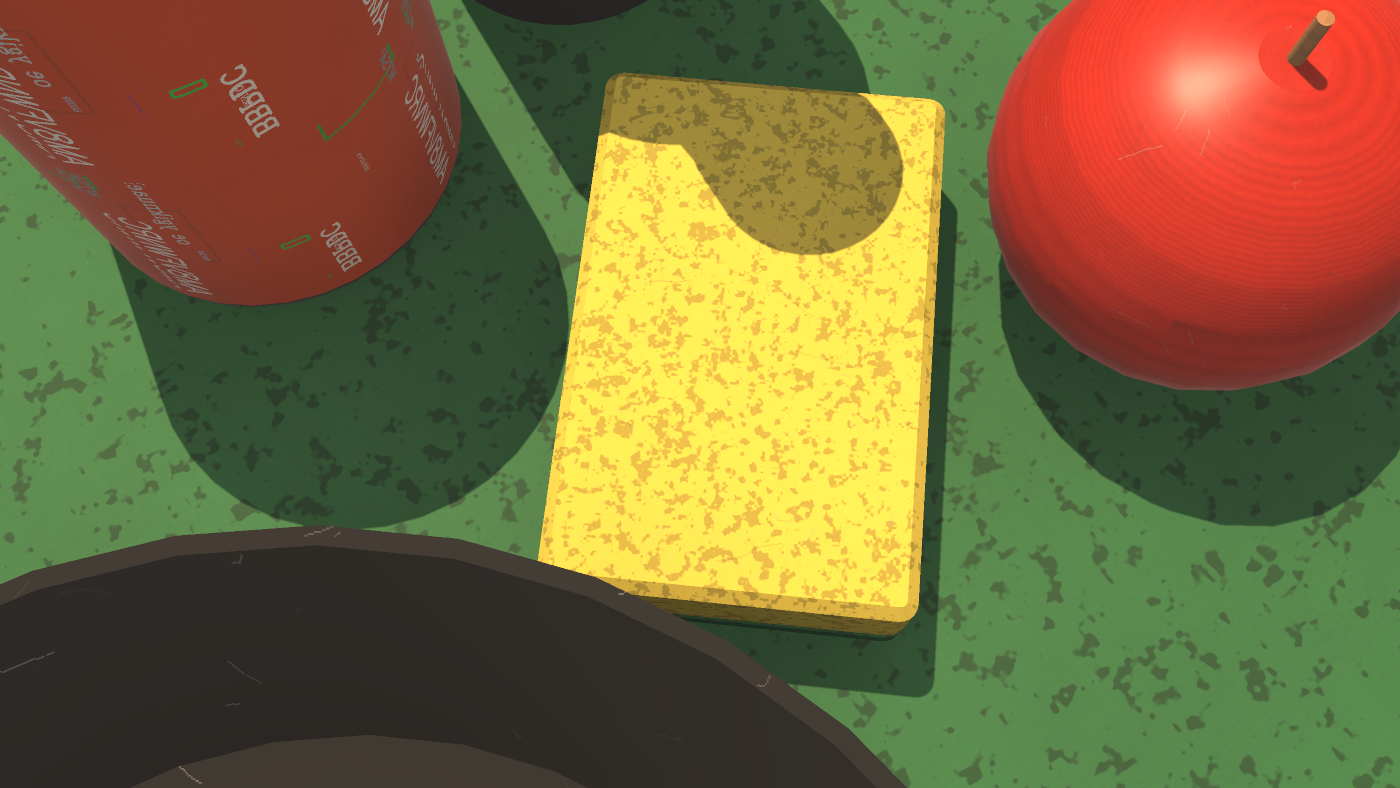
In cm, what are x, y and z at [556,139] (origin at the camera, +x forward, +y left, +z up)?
(27.0, 2.8, 5.0)

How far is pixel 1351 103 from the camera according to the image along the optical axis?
194 mm

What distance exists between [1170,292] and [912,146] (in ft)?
0.187

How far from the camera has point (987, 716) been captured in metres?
0.234

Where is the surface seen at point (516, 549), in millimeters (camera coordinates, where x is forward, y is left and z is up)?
(244, 33, -28)

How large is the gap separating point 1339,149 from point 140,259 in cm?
19.8

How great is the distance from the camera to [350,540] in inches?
7.82

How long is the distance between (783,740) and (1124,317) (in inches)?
3.29

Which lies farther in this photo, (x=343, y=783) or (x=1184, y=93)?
(x=343, y=783)

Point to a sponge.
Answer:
(753, 355)

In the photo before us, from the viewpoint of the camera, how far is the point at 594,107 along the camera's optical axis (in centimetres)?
27.2

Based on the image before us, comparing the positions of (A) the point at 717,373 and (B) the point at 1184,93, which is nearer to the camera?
(B) the point at 1184,93

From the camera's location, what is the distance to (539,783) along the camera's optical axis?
0.746 feet

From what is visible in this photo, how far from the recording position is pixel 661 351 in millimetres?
228

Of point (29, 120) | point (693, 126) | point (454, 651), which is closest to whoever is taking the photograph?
point (29, 120)

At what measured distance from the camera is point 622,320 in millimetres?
230

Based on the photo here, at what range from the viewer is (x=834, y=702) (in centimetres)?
23.5

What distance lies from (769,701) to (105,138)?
124mm
